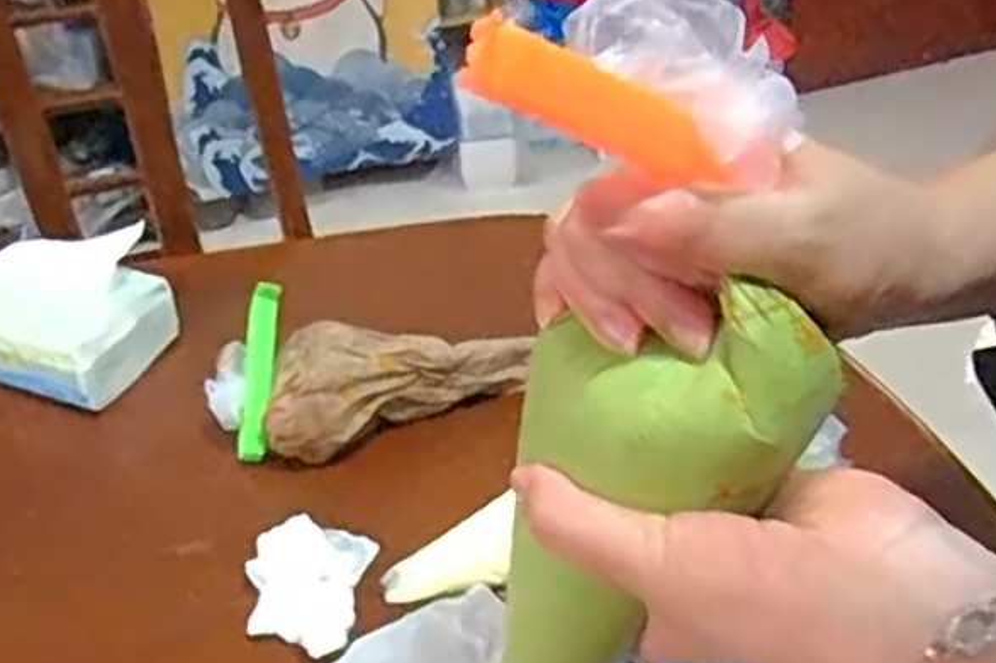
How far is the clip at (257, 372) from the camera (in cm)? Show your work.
Endpoints: (266, 281), (251, 463)
True span ≈ 11.0 cm
Apparent span = √((266 − 251)² + (463 − 281)²) = 183 px
Focal length ≈ 1030 px
Distance = focal length × true span ÷ apparent span = 1030 × 11.0 ÷ 183 = 61.9 cm
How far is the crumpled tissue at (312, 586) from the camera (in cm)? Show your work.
Endpoints: (304, 513), (258, 637)
True span ≈ 6.9 cm
Apparent span = √((304 − 258)² + (637 − 513)²) = 132 px
Distance = focal length × true span ÷ apparent span = 1030 × 6.9 ÷ 132 = 53.8 cm
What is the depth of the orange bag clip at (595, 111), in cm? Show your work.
Endpoints: (467, 46), (733, 179)
True span ≈ 6.7 cm
Apparent span = √((733 − 467)² + (179 − 46)²) = 297 px
Distance = focal length × true span ÷ apparent span = 1030 × 6.7 ÷ 297 = 23.2 cm
